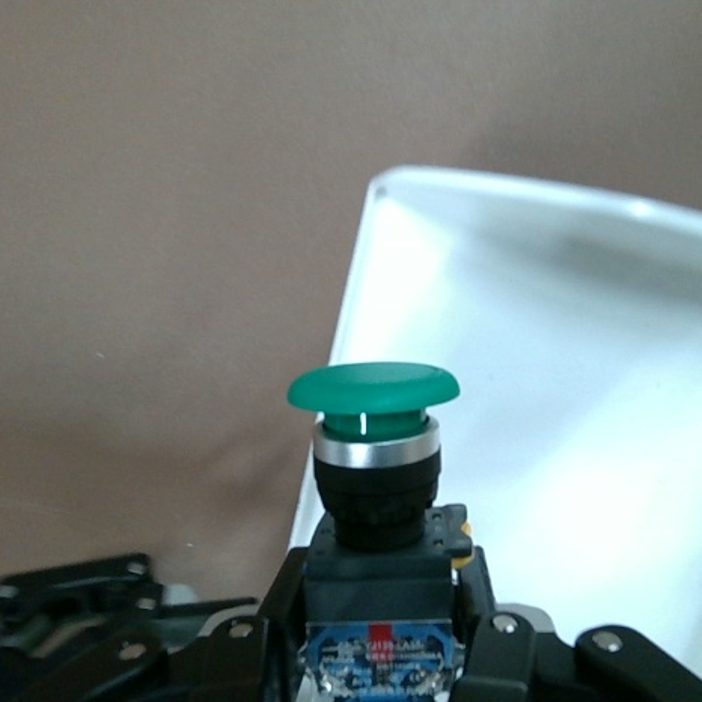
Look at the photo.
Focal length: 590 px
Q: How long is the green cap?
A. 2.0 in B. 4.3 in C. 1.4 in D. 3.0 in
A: C.
